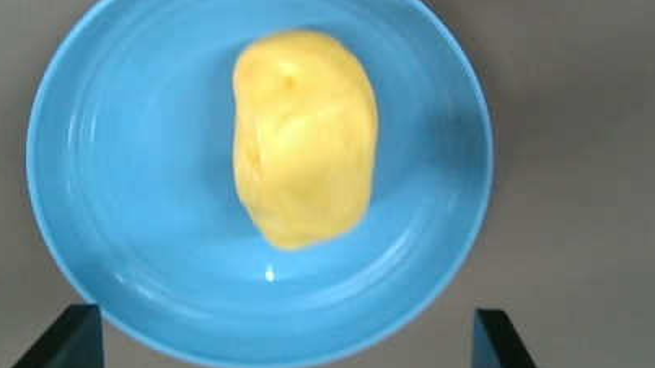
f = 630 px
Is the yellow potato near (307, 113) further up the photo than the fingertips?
Yes.
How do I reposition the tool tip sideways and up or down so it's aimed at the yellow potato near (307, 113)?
Correction is 0.0 inches to the right and 1.7 inches up.
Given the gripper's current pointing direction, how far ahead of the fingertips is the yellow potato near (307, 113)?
3.1 inches in the pointing direction.
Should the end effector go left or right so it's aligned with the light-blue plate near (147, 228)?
Looks like left.
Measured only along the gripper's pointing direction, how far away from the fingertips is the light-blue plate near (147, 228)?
Approximately 5.1 inches.
